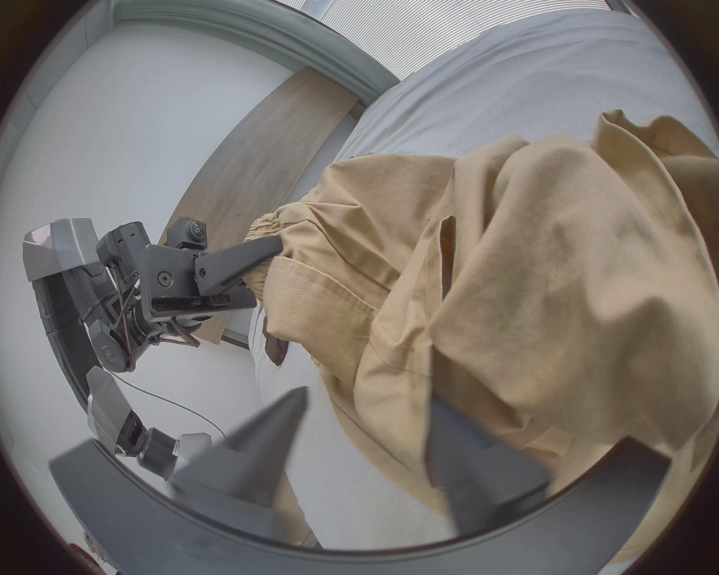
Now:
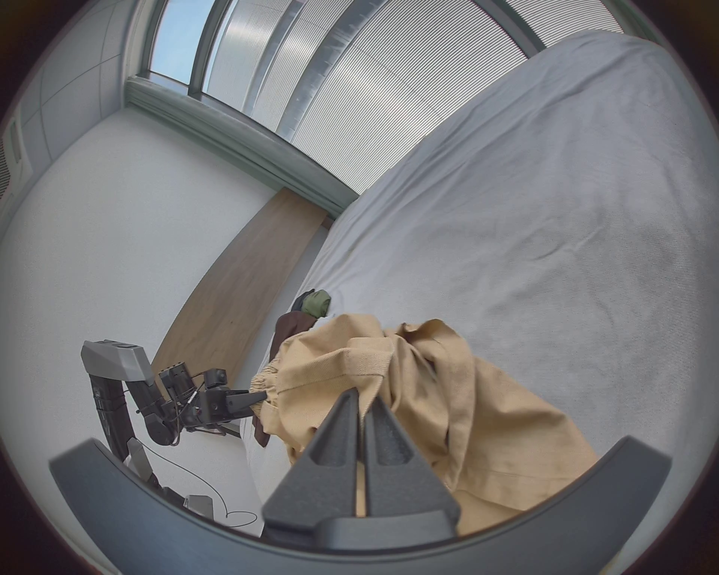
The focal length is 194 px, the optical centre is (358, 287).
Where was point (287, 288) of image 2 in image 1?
[306, 177]
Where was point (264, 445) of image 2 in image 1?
[279, 362]
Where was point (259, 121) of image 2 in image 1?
[281, 0]
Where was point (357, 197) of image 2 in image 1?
[400, 80]
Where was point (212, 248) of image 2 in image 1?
[216, 132]
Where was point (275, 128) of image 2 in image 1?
[301, 5]
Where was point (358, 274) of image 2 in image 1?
[435, 125]
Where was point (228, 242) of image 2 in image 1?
[236, 125]
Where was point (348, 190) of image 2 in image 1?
[389, 74]
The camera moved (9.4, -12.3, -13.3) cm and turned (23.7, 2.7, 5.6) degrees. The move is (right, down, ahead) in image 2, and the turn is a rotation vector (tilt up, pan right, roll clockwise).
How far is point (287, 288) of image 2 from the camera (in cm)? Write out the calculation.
Same point in image 1: (306, 177)
Lens distortion: too large to triangulate
Estimated depth ≈ 108.2 cm
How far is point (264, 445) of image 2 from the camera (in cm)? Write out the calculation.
Same point in image 1: (279, 362)
Lens distortion: too large to triangulate
Estimated depth ≈ 37.6 cm
